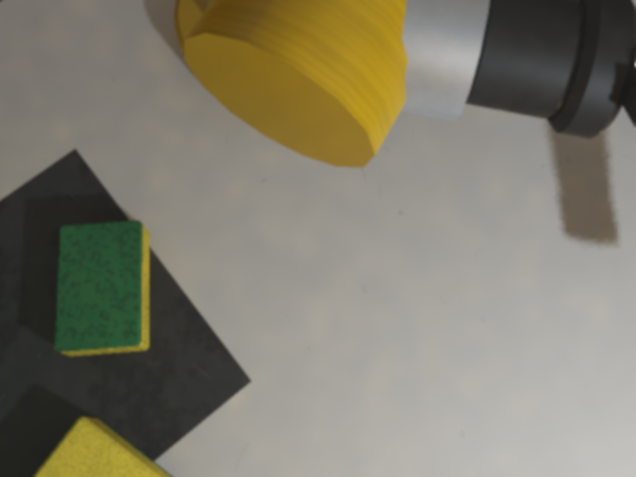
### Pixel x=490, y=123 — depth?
It's roughly 588 mm from the lens.

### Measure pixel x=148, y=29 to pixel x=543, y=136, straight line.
roughly 325 mm

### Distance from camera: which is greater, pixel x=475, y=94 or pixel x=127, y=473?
I'd go with pixel x=127, y=473.

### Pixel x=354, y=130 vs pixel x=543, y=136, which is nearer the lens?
That's pixel x=354, y=130.

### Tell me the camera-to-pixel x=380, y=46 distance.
About 332 mm.

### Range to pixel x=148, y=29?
Depth: 612 mm.

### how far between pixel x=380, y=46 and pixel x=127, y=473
They're about 313 mm apart.

